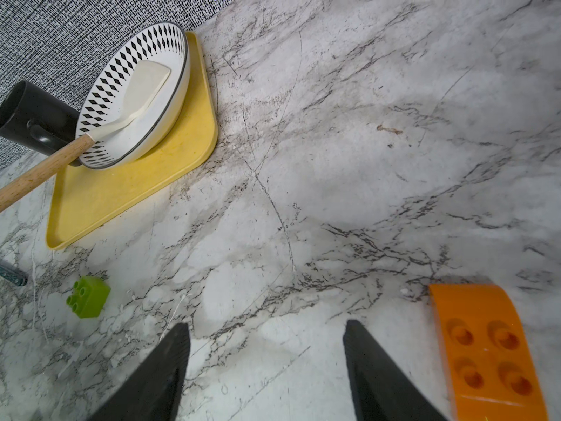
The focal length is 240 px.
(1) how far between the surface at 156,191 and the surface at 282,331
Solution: ~206 millimetres
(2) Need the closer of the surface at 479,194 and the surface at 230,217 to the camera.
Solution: The surface at 479,194
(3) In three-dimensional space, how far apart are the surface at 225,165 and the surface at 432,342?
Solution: ~213 millimetres
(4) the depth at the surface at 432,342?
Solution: ~145 millimetres
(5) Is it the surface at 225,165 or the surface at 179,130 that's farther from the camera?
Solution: The surface at 179,130
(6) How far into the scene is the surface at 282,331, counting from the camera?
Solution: ~178 millimetres
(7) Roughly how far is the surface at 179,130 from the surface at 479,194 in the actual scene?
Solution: ~297 millimetres
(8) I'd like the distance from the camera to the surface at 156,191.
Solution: ~272 millimetres
